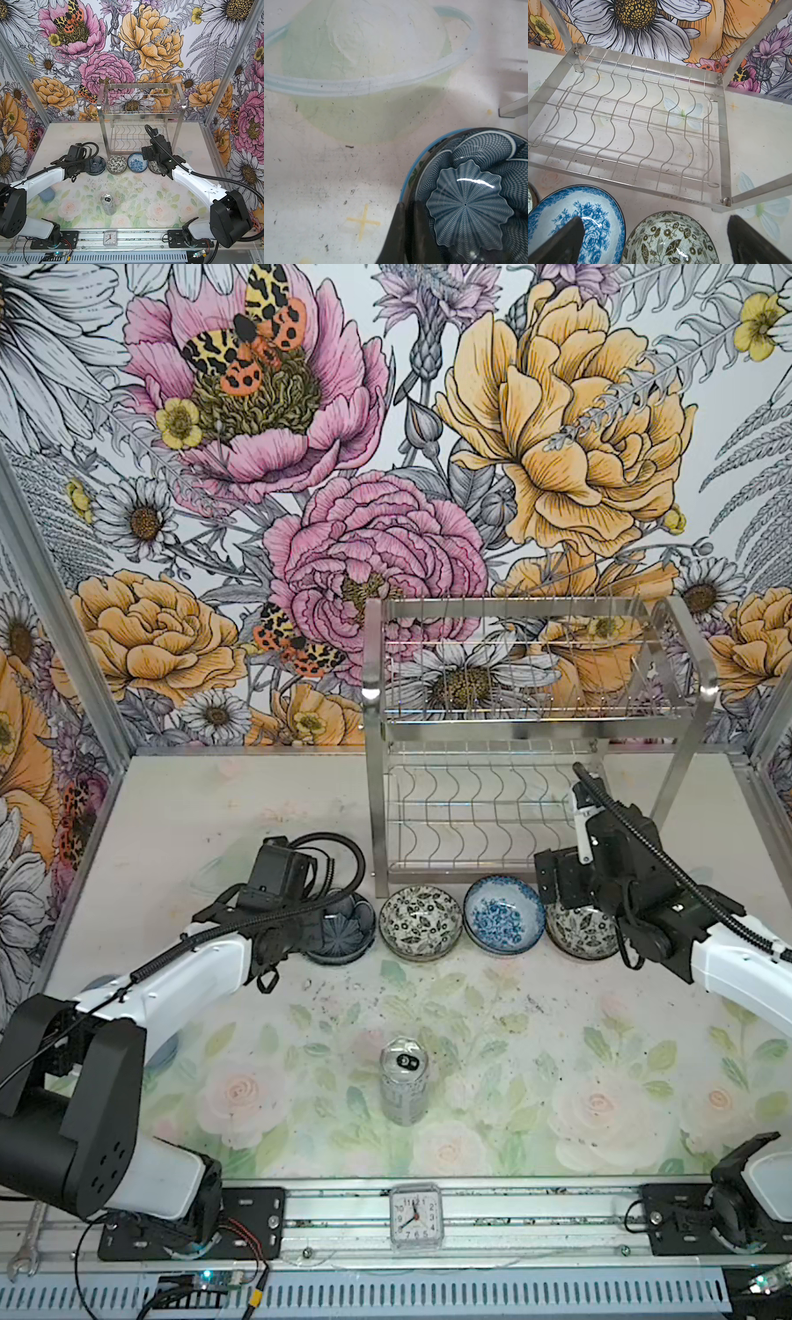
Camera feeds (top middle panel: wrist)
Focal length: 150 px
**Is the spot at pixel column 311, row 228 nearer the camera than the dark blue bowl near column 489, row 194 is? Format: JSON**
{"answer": false}

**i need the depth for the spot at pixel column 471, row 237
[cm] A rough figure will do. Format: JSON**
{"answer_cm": 13}

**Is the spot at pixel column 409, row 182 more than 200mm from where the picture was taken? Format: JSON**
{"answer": false}

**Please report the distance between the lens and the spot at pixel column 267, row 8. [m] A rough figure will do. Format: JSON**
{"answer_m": 0.19}

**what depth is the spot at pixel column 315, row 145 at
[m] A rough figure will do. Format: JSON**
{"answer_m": 0.17}

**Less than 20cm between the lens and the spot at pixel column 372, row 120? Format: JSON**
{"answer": true}

